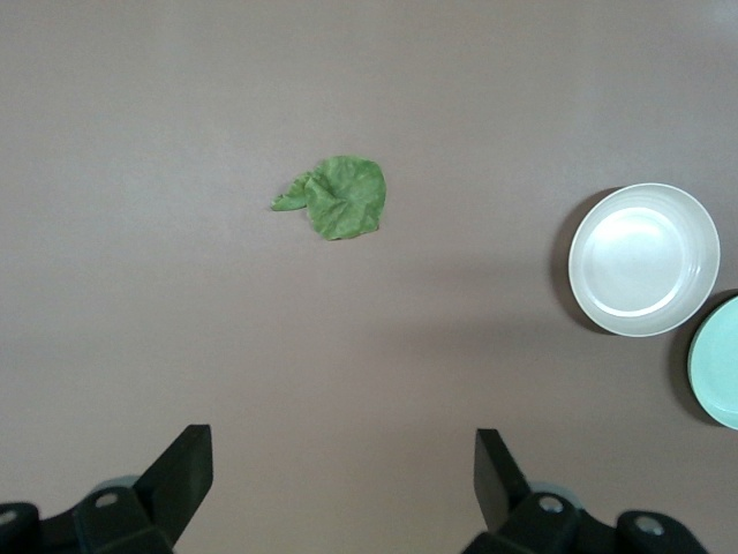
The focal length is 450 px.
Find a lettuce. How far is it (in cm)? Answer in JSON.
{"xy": [341, 196], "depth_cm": 56.0}
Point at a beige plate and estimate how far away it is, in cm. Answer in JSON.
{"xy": [645, 260], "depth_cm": 58.5}
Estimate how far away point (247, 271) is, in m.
0.580
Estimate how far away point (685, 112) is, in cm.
57.1
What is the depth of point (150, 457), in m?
0.607
